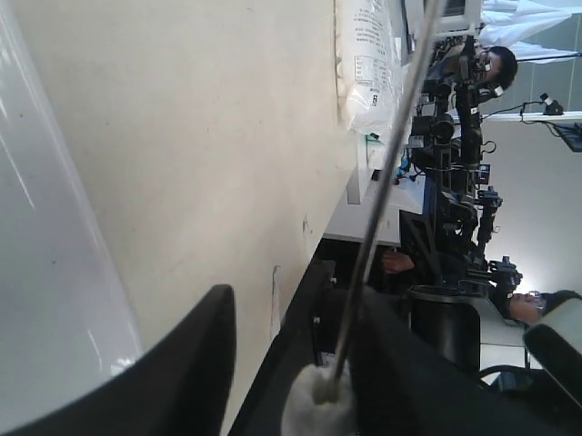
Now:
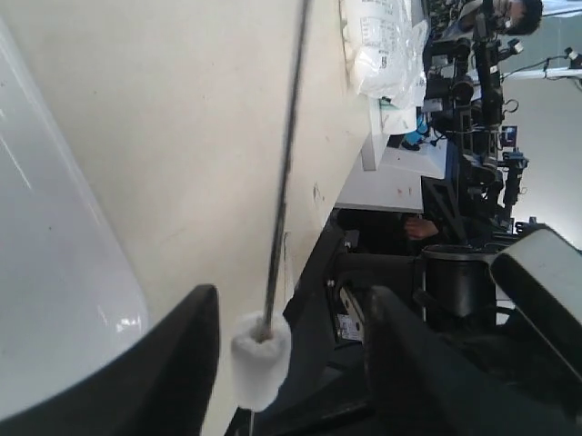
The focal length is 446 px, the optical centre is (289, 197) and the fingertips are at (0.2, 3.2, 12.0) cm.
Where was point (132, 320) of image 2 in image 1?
[126, 359]
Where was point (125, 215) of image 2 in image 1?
[126, 247]
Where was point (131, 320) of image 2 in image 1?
[125, 359]
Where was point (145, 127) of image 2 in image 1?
[152, 158]
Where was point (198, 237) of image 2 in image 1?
[194, 270]
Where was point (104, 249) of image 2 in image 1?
[104, 283]
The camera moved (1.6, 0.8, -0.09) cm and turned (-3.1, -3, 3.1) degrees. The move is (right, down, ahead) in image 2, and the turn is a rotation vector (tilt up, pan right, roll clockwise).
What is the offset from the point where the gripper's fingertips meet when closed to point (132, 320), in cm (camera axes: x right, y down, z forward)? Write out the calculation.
In image 1: (126, 359)
Lens distortion: small
Without the rotation = (126, 359) rotated by (3.1, 3, -3.1) degrees = (163, 337)
Parallax in x = 163 - 132 = 31 px
Pixels from centre = 163 - 289 = -126 px
Depth = (focal length * move right - pixels from centre * move ahead) / parallax = (446 * 1.6 - (-126) * (-0.09)) / 31 = (713.6 - 11.34) / 31 = 702.26 / 31 = 22.7 cm
Right of the camera = (x - centre x) * depth / focal length = (132 - 289) * 22.7 / 446 = -8.0 cm
Down from the camera = (y - centre y) * depth / focal length = (320 - 197) * 22.7 / 446 = 6.3 cm
From the fingertips = (right, down, depth) - fingertips = (-8.0, 6.3, 22.7) - (0.2, 3.2, 12.0) = (-8.2, 3.1, 10.7) cm
Is that point where the fingertips would close? no
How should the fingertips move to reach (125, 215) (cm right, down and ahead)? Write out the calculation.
In image 1: (126, 247)
Lens distortion: small
Without the rotation = (126, 247) rotated by (3.1, 3, -3.1) degrees = (155, 230)
Parallax in x = 155 - 125 = 30 px
Pixels from centre = 155 - 289 = -134 px
Depth = (focal length * move right - pixels from centre * move ahead) / parallax = (446 * 1.6 - (-134) * (-0.09)) / 30 = (713.6 - 12.06) / 30 = 701.54 / 30 = 23.4 cm
Right of the camera = (x - centre x) * depth / focal length = (125 - 289) * 23.4 / 446 = -8.6 cm
Down from the camera = (y - centre y) * depth / focal length = (215 - 197) * 23.4 / 446 = 0.9 cm
From the fingertips = (right, down, depth) - fingertips = (-8.6, 0.9, 23.4) - (0.2, 3.2, 12.0) = (-8.8, -2.3, 11.4) cm
Is that point where the fingertips would close? no
